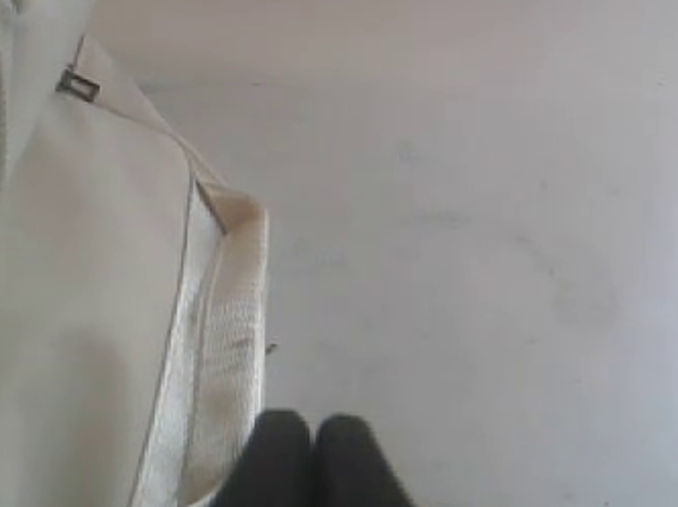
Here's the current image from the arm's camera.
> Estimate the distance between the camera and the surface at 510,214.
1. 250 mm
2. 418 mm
2
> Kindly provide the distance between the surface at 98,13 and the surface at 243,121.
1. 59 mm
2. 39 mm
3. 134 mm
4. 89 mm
3
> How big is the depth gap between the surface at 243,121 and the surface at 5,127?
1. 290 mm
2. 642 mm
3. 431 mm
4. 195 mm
1
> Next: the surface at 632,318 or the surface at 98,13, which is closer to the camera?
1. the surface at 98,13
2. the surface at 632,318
2
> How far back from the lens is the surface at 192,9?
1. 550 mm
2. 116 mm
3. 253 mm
1
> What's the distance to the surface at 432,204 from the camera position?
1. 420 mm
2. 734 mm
1
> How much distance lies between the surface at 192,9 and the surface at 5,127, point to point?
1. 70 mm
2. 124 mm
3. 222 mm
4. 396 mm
4
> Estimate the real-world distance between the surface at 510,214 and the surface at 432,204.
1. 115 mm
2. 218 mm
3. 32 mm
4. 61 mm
3
